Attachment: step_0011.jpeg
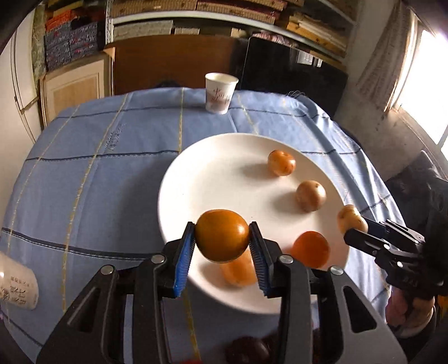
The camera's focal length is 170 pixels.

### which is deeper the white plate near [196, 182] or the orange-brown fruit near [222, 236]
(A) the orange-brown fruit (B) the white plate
(B) the white plate

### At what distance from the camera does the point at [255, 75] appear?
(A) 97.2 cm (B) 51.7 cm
(A) 97.2 cm

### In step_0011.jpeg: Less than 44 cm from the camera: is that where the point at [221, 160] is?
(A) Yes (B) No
(A) Yes

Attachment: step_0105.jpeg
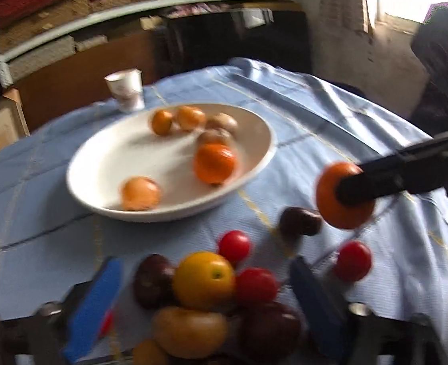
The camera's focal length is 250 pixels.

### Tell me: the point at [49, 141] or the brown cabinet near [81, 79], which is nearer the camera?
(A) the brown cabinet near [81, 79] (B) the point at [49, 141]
(B) the point at [49, 141]

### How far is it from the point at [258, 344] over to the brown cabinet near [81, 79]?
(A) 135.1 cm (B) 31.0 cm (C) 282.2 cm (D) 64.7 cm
(A) 135.1 cm

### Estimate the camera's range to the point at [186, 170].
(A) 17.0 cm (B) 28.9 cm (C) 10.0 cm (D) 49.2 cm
(B) 28.9 cm

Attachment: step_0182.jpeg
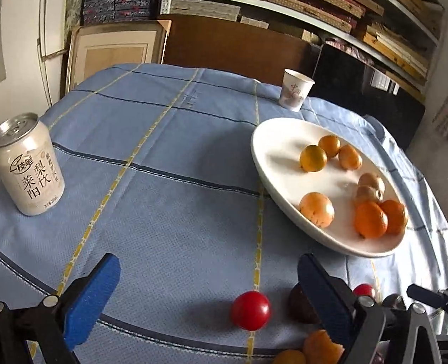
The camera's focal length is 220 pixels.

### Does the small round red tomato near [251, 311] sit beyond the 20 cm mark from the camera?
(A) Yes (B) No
(B) No

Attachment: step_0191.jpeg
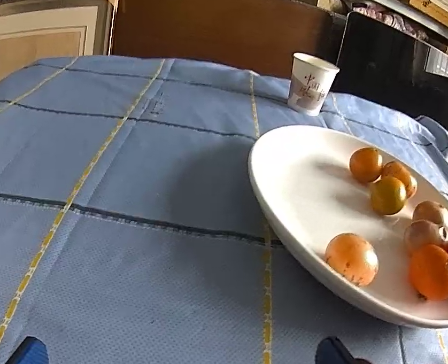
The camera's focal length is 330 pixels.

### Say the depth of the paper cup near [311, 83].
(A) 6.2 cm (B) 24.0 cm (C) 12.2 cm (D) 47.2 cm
(D) 47.2 cm

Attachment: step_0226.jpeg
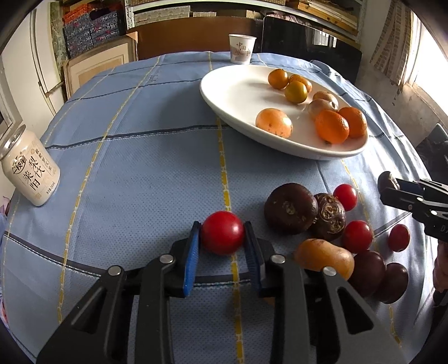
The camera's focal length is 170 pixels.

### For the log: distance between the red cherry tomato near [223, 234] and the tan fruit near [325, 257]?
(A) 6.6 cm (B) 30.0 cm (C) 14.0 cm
(A) 6.6 cm

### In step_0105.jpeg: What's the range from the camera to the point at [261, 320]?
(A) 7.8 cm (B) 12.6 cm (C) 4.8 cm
(B) 12.6 cm

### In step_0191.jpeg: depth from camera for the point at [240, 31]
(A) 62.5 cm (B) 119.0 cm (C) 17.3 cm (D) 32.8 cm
(B) 119.0 cm

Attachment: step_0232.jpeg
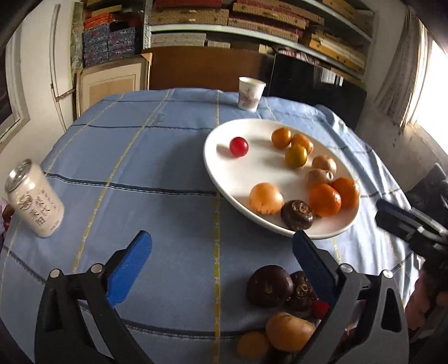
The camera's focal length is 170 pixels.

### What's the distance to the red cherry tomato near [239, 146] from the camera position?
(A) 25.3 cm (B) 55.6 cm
(A) 25.3 cm

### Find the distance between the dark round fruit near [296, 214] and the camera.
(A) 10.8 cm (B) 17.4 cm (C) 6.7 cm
(B) 17.4 cm

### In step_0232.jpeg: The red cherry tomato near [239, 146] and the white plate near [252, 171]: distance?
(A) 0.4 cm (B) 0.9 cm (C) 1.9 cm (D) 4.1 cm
(D) 4.1 cm

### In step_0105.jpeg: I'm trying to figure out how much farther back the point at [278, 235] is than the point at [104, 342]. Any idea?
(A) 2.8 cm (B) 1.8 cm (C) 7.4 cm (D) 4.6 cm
(C) 7.4 cm

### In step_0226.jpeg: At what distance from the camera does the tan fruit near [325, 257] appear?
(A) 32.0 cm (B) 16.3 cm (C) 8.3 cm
(C) 8.3 cm

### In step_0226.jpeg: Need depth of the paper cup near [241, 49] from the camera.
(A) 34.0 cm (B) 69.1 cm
(A) 34.0 cm

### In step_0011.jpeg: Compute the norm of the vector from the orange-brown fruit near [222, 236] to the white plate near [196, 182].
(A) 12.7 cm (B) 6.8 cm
(A) 12.7 cm

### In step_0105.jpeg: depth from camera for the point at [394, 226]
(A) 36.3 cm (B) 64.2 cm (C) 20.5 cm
(C) 20.5 cm

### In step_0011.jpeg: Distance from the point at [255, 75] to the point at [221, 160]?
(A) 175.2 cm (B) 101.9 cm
(B) 101.9 cm

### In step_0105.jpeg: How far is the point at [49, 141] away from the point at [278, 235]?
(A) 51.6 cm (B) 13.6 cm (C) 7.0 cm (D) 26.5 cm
(A) 51.6 cm

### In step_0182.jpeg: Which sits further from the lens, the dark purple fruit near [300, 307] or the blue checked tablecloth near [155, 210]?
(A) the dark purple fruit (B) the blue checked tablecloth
(B) the blue checked tablecloth

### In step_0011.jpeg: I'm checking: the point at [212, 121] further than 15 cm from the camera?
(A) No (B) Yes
(B) Yes

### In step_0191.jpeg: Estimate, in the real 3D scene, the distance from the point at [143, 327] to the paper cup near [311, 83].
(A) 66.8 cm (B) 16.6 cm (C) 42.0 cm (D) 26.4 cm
(C) 42.0 cm

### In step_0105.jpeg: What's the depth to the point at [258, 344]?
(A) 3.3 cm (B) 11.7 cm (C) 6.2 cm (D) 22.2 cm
(B) 11.7 cm

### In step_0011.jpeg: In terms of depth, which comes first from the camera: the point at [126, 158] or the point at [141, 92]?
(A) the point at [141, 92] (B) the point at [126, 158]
(B) the point at [126, 158]

